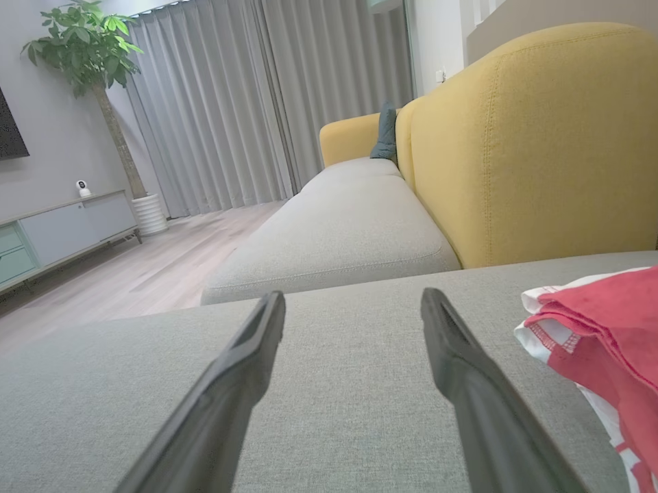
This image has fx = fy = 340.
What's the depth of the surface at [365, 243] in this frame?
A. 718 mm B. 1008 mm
A
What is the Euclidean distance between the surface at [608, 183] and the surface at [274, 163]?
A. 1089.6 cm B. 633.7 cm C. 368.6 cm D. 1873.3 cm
C
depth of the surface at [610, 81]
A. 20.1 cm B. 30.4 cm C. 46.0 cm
C
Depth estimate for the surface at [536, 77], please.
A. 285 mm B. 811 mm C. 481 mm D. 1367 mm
C
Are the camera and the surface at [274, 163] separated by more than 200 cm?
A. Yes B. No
A
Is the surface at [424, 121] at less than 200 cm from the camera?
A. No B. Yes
B
